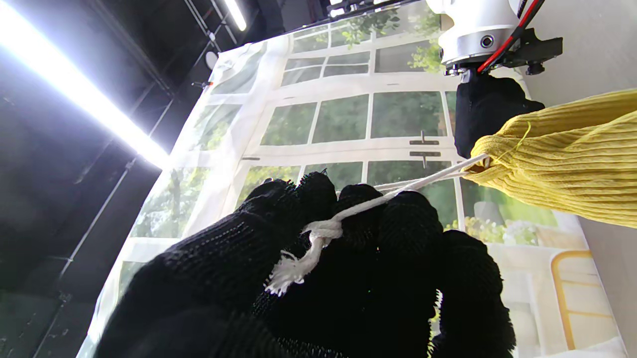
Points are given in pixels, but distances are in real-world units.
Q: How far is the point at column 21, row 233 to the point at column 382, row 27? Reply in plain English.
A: Between the point at column 21, row 233 and the point at column 382, row 27, the distance is 2.035 m.
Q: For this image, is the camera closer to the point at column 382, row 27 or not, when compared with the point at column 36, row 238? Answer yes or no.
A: Yes
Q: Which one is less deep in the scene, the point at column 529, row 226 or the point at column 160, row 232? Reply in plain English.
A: Comparing how far the point at column 529, row 226 and the point at column 160, row 232 are from the camera, the nearer is the point at column 529, row 226.
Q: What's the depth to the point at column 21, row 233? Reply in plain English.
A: The point at column 21, row 233 appears at a camera distance of 1.432 m.
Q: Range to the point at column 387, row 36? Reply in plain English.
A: The distance from the camera to the point at column 387, row 36 is 0.931 m.
